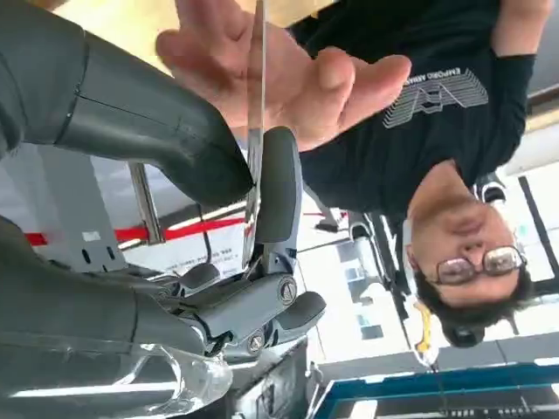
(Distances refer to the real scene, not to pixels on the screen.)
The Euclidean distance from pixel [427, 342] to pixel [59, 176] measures 1.66 m.
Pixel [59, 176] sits 1.12 m from the camera.
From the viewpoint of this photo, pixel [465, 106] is 0.74 m away.
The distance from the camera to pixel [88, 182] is 1.23 m.
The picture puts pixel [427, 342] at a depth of 1.77 m.
